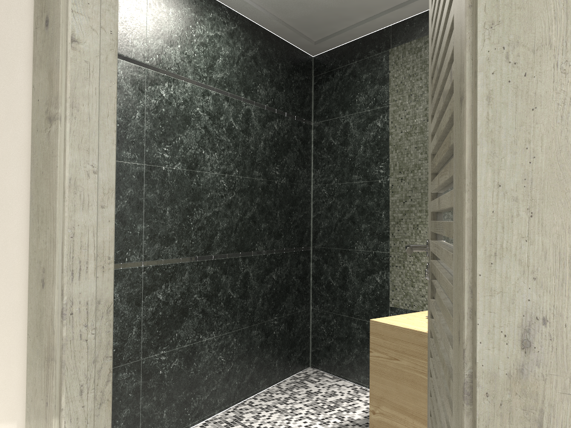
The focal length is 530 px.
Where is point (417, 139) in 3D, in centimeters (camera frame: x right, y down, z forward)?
(93, -53, 365)

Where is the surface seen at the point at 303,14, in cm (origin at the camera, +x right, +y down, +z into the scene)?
(14, -147, 390)

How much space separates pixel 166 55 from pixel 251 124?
35.5 inches

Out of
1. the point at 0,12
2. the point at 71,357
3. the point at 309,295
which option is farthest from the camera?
the point at 309,295

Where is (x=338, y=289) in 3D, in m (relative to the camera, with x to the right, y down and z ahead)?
(0.44, 0.64, 4.44)

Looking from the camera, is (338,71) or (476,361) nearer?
(476,361)

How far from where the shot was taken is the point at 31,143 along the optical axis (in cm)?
160

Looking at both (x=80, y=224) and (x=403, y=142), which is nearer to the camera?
(x=80, y=224)

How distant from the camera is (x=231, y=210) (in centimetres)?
382

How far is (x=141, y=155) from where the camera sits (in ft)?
10.3

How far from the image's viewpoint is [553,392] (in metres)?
0.65

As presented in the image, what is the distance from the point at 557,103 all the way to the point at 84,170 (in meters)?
1.25

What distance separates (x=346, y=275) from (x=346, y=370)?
0.78m

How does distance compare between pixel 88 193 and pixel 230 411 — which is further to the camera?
pixel 230 411

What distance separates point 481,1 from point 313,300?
4.17 m

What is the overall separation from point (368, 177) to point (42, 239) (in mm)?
2901

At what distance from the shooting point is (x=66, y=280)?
4.89 feet

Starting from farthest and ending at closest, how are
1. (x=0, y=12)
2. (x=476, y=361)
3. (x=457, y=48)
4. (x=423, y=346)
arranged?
(x=423, y=346), (x=0, y=12), (x=457, y=48), (x=476, y=361)

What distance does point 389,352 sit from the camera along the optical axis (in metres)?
2.96

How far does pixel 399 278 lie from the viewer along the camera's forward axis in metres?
3.80

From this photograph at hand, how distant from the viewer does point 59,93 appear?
4.93ft

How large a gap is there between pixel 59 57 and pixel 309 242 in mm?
3426

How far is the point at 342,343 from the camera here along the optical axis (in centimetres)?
438
